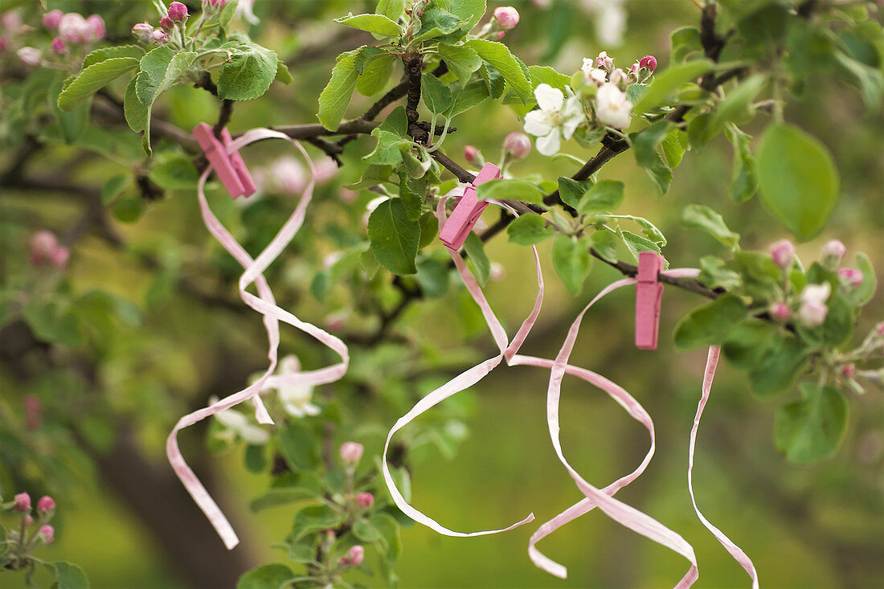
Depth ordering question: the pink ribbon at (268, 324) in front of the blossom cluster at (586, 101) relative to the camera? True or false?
False.

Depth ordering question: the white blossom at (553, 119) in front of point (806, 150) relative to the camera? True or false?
False.

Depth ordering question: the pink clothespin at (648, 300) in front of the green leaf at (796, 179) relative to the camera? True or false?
False.

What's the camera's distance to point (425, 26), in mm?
360 mm.

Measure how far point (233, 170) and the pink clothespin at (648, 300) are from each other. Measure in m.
0.195 m.

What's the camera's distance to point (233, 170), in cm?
42.9 cm.

